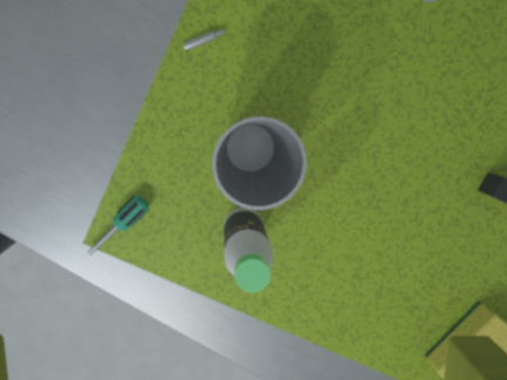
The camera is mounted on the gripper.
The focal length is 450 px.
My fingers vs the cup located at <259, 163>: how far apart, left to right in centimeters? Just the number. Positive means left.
-3.6

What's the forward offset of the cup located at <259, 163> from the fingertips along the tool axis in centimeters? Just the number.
39.5

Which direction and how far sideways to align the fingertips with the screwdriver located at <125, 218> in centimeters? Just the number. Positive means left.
11.0

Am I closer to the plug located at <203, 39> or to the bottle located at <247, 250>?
bottle

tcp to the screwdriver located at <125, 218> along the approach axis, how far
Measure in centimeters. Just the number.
37.4

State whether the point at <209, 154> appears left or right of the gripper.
left

